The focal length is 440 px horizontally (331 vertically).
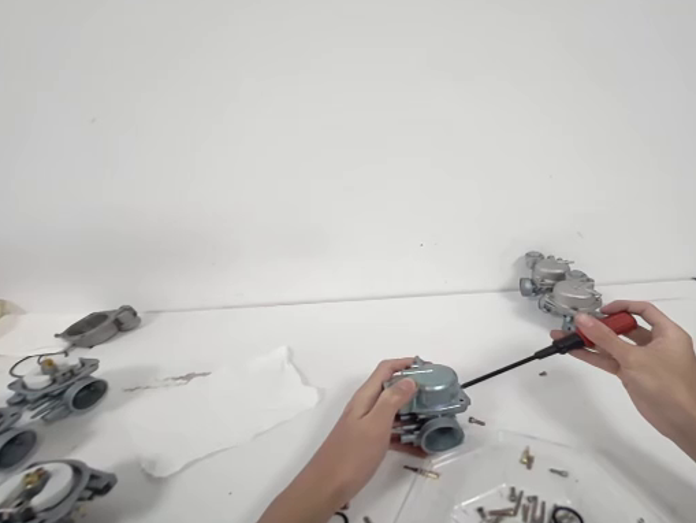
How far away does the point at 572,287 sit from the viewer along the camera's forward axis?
541 millimetres

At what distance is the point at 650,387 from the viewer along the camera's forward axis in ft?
1.096

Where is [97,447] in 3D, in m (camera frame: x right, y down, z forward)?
(-0.224, 0.217, 0.509)

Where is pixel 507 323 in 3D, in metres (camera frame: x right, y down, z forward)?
(0.221, 0.111, 0.607)

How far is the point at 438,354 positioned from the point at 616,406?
0.202m

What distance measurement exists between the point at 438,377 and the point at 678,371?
19.6cm

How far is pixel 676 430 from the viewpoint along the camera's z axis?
329mm

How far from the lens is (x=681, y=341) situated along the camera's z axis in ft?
1.143

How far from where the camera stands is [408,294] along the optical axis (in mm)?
735

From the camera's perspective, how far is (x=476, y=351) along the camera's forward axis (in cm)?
56.4

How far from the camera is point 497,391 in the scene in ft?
1.635

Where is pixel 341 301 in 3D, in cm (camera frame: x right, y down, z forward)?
(-0.5, 7.8, 73.5)

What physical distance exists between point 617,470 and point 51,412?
0.533m

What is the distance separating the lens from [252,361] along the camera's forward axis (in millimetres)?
604

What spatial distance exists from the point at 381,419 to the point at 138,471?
23.9 centimetres

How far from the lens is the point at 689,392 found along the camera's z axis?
320 millimetres

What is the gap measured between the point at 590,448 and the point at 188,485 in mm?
352
